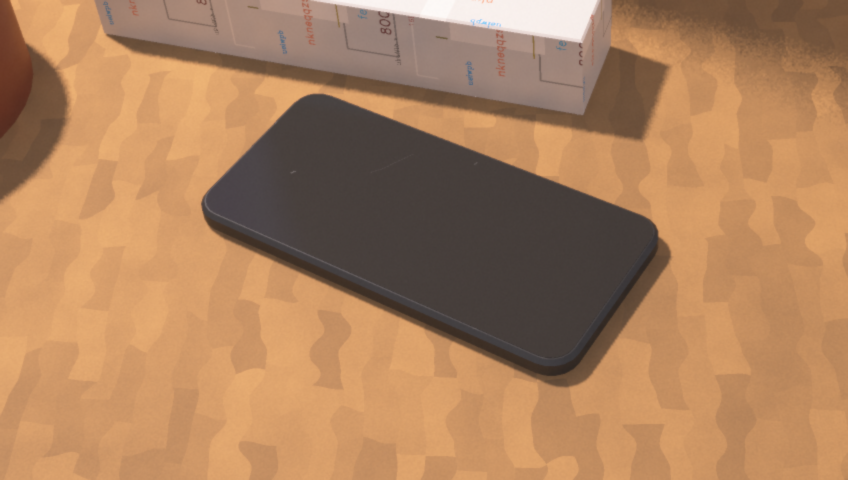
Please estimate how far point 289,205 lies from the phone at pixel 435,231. 5 cm
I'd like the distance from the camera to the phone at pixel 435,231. 51 cm
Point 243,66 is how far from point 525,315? 18 cm
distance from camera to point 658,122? 55 cm
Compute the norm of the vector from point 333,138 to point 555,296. 11 cm
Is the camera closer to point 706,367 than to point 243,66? Yes
